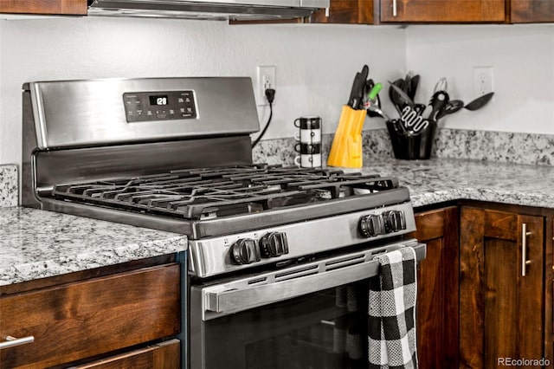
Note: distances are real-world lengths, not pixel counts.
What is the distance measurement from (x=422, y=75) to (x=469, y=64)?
0.20m

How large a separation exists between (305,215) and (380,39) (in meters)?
1.41

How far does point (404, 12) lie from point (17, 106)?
116 cm

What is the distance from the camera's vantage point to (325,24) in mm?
2631

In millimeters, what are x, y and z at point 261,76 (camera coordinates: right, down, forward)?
(-48, -343, 2732)

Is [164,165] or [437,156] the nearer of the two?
[164,165]

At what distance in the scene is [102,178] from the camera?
223cm

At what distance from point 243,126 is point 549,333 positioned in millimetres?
1012

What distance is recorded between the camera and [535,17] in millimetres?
2492

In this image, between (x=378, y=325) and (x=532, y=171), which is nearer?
(x=378, y=325)

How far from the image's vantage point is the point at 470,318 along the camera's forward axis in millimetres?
2377

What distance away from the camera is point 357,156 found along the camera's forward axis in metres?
2.80

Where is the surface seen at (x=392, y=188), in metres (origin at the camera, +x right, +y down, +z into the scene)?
(0.29, 0.01, 2.17)

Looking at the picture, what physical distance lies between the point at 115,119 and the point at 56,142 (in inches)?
7.1

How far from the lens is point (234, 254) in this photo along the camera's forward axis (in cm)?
170

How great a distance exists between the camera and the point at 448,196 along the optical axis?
2.31m

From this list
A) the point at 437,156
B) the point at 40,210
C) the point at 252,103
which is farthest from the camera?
the point at 437,156

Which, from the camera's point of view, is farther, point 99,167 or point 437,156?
point 437,156

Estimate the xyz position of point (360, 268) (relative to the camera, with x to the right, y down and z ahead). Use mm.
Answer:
(188, 190, 1939)

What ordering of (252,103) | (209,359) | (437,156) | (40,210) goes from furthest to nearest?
(437,156) > (252,103) > (40,210) > (209,359)

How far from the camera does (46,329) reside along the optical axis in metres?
1.51

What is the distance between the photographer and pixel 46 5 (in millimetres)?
1800

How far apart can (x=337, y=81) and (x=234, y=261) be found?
4.58ft
